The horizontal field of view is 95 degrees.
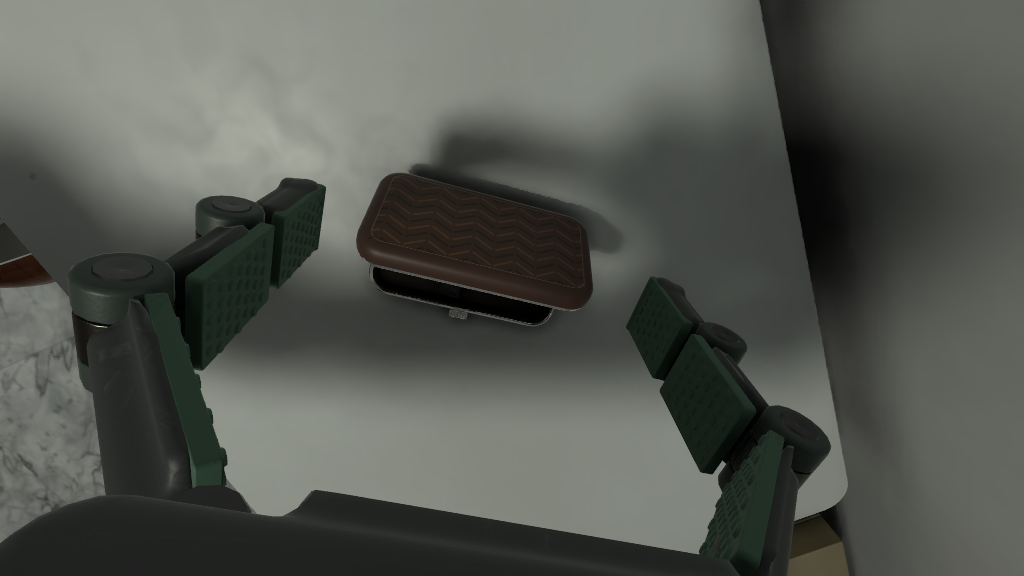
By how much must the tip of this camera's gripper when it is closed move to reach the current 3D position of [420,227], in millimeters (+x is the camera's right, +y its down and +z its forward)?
(-32, -20, 37)

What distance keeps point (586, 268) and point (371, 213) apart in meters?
0.10

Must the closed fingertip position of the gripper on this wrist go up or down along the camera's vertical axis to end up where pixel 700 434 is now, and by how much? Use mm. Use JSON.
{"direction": "down", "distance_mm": 47}

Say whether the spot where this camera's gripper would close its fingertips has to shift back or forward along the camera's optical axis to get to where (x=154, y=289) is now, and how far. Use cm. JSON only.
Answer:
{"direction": "back", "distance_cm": 8.1}

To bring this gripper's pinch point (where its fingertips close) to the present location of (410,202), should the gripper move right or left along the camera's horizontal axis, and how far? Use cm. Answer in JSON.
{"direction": "left", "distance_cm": 3.8}

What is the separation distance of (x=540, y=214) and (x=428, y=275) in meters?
0.07

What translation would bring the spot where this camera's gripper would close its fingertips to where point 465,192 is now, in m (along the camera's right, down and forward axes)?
(-0.015, -0.041, 0.064)

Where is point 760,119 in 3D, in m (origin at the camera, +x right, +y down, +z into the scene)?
(0.132, -0.090, 0.252)

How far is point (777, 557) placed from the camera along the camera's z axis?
0.281 feet

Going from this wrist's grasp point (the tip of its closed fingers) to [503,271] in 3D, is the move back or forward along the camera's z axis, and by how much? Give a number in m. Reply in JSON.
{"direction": "forward", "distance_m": 0.033}

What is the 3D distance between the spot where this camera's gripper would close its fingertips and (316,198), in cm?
6.2

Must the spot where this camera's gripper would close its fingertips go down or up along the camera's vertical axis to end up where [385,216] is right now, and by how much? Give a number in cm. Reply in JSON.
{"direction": "up", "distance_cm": 2.5}

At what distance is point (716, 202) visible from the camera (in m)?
0.27

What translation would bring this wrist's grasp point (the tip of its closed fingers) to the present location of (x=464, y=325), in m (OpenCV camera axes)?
(-0.020, 0.029, 0.115)

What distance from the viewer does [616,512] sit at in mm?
350

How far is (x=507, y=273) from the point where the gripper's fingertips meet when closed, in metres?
0.03

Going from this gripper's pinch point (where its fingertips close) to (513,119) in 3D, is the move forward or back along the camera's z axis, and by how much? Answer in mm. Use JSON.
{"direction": "forward", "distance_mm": 74}

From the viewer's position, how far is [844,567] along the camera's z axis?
1.188 ft

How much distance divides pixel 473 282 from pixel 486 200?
5.3 centimetres

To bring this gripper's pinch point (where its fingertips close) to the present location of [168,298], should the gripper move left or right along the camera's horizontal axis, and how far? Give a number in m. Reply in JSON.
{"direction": "left", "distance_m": 0.056}
